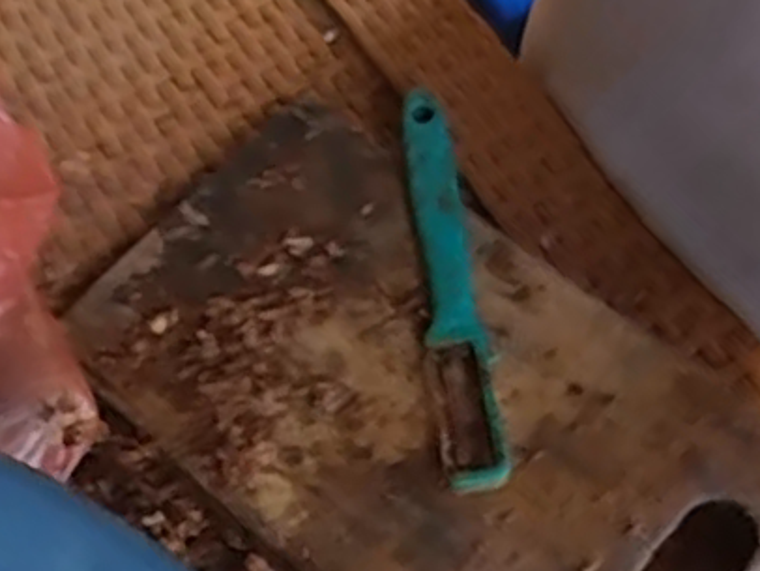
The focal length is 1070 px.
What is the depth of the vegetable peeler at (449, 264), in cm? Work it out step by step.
Endpoints: (413, 90), (485, 491)
Actual size ≈ 15.5 cm
Size in pixels = √((485 - 413)² + (491 - 90)²) = 407 px
Distance from the camera = focal length · actual size / size in pixels = 1070 · 15.5 / 407 = 40.7 cm
